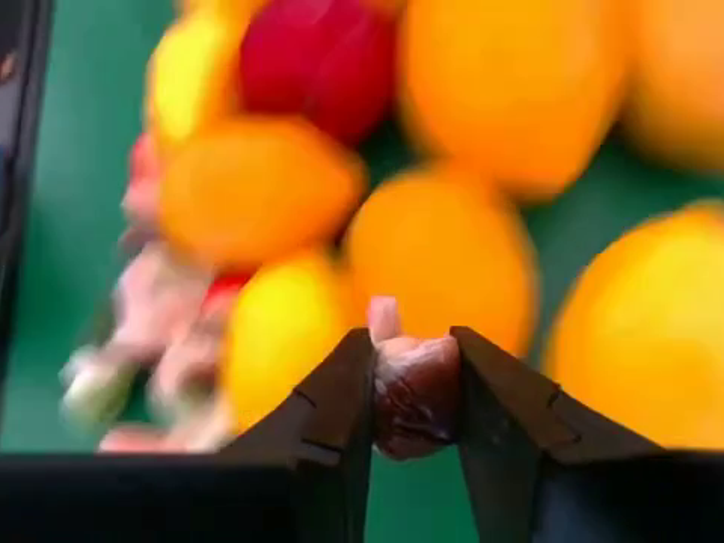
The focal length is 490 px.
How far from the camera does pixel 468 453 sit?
0.090m

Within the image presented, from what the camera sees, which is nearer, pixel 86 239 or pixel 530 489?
pixel 530 489

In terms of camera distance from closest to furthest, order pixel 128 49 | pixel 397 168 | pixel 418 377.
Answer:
pixel 418 377 → pixel 397 168 → pixel 128 49

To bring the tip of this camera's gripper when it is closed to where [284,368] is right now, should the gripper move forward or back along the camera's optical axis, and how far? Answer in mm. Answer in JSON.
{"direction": "forward", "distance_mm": 53}

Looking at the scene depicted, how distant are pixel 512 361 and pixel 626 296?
71 millimetres

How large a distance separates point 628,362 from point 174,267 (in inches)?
6.52

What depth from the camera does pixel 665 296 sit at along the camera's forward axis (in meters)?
0.135

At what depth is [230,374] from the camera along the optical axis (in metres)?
0.169

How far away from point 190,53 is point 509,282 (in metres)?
0.179

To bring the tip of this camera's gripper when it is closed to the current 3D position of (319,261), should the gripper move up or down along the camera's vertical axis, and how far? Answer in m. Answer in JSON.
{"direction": "up", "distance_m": 0.022}

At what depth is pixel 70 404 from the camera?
201mm

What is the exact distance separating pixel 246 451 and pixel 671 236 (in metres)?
0.145

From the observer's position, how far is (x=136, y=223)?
23.7 cm

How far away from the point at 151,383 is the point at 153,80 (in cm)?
13.9

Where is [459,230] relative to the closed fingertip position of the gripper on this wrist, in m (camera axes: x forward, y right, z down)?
(0.051, 0.022, -0.032)

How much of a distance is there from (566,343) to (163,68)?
0.208 meters

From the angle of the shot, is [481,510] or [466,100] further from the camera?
[466,100]

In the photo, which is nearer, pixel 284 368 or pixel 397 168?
pixel 284 368

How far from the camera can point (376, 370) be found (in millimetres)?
93

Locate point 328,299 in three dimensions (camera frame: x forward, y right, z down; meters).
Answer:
(0.172, -0.012, 0.010)

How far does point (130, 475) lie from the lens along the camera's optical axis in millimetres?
36

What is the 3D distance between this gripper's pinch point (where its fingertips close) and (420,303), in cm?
4.6

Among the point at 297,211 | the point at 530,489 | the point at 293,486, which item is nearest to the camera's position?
the point at 293,486

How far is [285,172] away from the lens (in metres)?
0.184

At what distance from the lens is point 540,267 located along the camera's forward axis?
0.202 meters

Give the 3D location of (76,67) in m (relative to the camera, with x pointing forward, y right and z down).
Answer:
(0.308, -0.181, -0.129)

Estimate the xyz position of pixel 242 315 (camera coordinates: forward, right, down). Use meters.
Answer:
(0.172, -0.042, 0.016)
